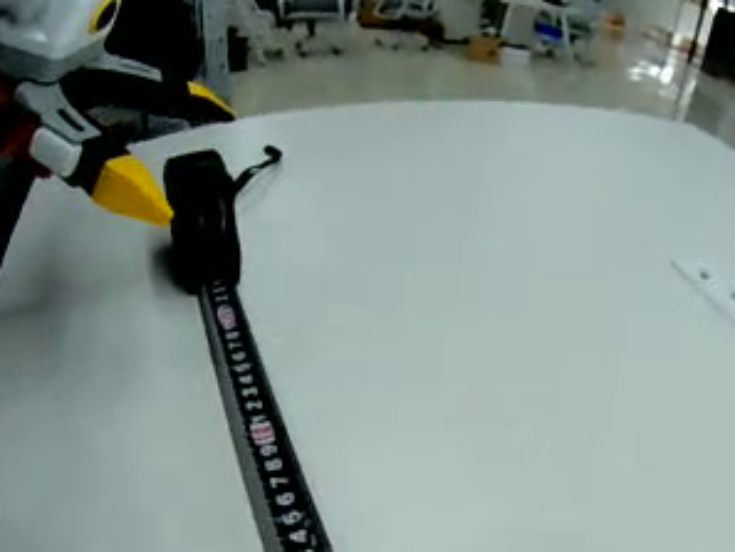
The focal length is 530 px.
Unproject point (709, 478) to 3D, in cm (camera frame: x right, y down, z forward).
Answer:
(20.0, 10.5, 24.1)

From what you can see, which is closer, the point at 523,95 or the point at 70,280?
the point at 70,280

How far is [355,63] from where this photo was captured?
3858 millimetres

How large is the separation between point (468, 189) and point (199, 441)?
338 millimetres

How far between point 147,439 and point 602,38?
5.580 m

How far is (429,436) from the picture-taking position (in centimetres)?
25.9

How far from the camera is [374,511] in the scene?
0.224 meters

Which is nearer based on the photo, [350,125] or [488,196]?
[488,196]

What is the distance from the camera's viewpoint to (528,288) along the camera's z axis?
14.39 inches

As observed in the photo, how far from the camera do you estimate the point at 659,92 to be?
13.418ft

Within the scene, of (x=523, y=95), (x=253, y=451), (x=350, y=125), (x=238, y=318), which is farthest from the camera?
(x=523, y=95)

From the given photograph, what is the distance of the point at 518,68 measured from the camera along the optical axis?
407.1 cm

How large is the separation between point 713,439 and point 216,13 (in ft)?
3.938

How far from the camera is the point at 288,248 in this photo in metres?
0.392

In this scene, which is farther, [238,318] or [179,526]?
[238,318]

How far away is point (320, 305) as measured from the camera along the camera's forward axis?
34.0 cm

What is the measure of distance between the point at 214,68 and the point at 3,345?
0.994m

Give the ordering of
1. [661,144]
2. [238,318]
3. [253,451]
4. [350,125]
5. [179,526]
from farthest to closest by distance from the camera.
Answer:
1. [661,144]
2. [350,125]
3. [238,318]
4. [253,451]
5. [179,526]

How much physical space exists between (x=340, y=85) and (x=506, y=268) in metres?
3.200

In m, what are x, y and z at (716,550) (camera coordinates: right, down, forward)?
(0.188, 0.132, 0.204)

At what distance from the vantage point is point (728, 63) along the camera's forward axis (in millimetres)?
4418

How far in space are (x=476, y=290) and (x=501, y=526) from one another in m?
0.177

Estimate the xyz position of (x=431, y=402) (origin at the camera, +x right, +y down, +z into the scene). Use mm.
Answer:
(35, 68, 278)
